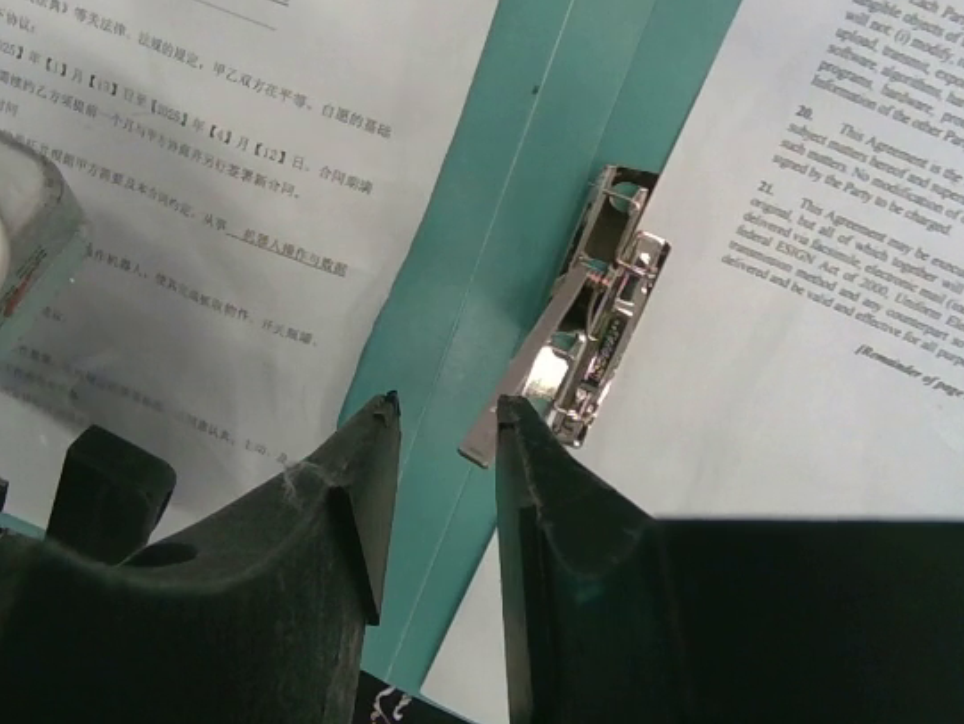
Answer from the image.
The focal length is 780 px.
(1) The sheet near [216, 38] sits on which side of the fingers, left or right?
Solution: Left
(2) Looking at the gripper, is the metal clip near [562, 368] off to its left or its right?
Solution: Right
(3) How far must I push the gripper forward so the fingertips line up with the sheet near [216, 38], in inches? Don't use digits.
Solution: Five inches
